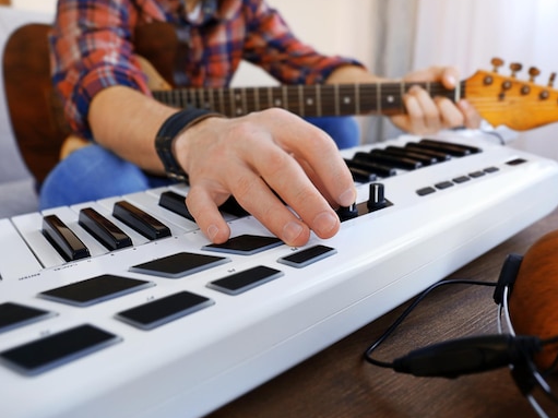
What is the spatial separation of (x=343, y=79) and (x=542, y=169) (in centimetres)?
70

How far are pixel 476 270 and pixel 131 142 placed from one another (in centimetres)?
48

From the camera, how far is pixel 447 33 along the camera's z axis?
1672 mm

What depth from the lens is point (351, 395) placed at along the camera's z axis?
0.26 meters

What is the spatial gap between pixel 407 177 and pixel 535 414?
0.29 metres

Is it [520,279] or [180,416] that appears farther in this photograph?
[520,279]

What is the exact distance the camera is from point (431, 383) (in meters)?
0.27

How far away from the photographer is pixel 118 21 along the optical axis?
92cm

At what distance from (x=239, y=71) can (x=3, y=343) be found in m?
1.92

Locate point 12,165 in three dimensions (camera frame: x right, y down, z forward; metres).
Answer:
(-0.69, -0.11, 1.25)

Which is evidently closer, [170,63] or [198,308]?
[198,308]

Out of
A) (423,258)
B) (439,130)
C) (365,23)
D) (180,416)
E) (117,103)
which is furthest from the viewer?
(365,23)

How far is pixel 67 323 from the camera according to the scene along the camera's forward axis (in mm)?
220

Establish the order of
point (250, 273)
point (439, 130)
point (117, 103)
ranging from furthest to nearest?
point (439, 130), point (117, 103), point (250, 273)

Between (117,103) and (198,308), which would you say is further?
(117,103)

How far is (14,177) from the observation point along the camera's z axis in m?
1.26

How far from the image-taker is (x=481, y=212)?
0.42 m

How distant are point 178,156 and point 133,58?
0.51 m

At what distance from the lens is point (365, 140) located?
2.00m

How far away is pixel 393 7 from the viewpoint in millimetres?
1783

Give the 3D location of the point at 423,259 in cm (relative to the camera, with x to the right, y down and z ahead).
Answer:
(11, 4, 35)

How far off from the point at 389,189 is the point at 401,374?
212 millimetres

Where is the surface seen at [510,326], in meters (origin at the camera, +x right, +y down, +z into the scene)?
(0.14, 0.07, 0.27)
